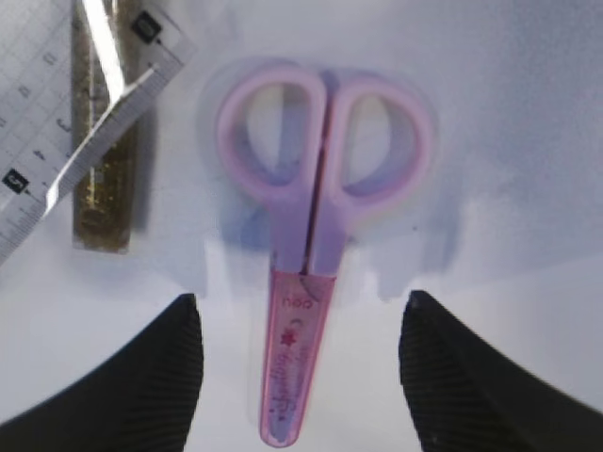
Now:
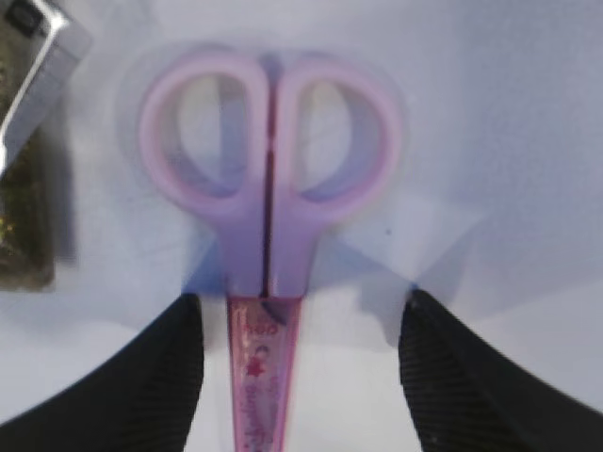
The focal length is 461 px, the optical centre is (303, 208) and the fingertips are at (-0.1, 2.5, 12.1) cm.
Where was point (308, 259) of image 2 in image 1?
[343, 245]
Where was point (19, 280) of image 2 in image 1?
[102, 240]
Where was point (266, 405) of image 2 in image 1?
[294, 373]
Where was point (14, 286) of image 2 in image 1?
[97, 245]
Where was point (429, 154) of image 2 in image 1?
[456, 162]
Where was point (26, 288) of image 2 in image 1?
[106, 248]
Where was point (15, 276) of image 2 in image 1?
[100, 236]
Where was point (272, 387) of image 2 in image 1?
[301, 357]
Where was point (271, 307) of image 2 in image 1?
[308, 284]
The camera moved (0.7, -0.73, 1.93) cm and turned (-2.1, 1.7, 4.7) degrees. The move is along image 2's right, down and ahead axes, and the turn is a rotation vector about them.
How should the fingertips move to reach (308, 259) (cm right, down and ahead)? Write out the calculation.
In image 1: (343, 245)
Lens distortion: small
With the camera's turn undone = (343, 245) rotated by (2.1, -1.7, -4.7) degrees = (331, 225)
Shift in y = 225 - 259 = -34 px
Pixels from centre = 225 - 208 = 17 px
Depth = (focal length · move down - pixels from centre · move ahead) / shift = (461 · (-0.73) - 17 · 1.93) / (-34) = (-336.53 - 32.81) / (-34) = -369.34 / (-34) = 10.9 cm
Right of the camera = (x - centre x) · depth / focal length = (308 - 303) · 10.9 / 461 = 0.1 cm
Down from the camera = (y - centre y) · depth / focal length = (259 - 208) · 10.9 / 461 = 1.2 cm
From the fingertips = (right, down, depth) - fingertips = (0.1, 1.2, 10.9) - (-0.1, 2.5, 12.1) = (0.2, -1.3, -1.2) cm
Between the fingers? maybe
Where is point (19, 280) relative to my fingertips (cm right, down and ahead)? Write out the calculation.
In image 1: (102, 240)
Lens distortion: small
With the camera's turn undone = (102, 240) rotated by (2.1, -1.7, -4.7) degrees = (89, 240)
Shift in x = 89 - 19 = 70 px
Pixels from centre = 89 - 303 = -214 px
Depth = (focal length · move right - pixels from centre · move ahead) / shift = (461 · 0.7 - (-214) · 1.93) / 70 = (322.7 - (-413.02)) / 70 = 735.72 / 70 = 10.5 cm
Right of the camera = (x - centre x) · depth / focal length = (19 - 303) · 10.5 / 461 = -6.5 cm
Down from the camera = (y - centre y) · depth / focal length = (280 - 208) · 10.5 / 461 = 1.6 cm
From the fingertips = (right, down, depth) - fingertips = (-6.5, 1.6, 10.5) - (-0.1, 2.5, 12.1) = (-6.4, -0.9, -1.6) cm
Between the fingers? no
